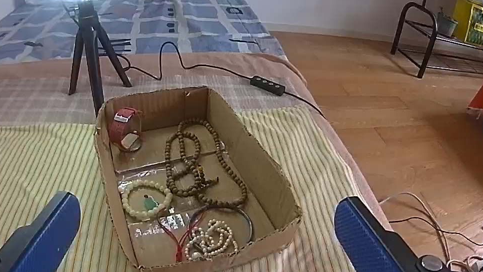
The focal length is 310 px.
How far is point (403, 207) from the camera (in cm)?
73.9
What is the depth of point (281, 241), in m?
0.276
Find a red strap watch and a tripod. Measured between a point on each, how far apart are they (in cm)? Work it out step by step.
Red strap watch: at (125, 125), depth: about 38.5 cm
Tripod: at (89, 30), depth: about 45.2 cm
Offset in the image plane: about 16.4 cm
Depth offset = 45.2 - 38.5 = 6.7 cm
Distance = sqrt(offset in the image plane^2 + depth offset^2) = sqrt(16.4^2 + 6.7^2) = 17.7 cm
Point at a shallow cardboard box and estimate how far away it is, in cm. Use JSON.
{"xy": [272, 209], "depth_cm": 32.9}
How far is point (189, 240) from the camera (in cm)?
30.6
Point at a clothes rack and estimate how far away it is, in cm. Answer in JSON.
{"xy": [422, 64], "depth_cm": 144.4}
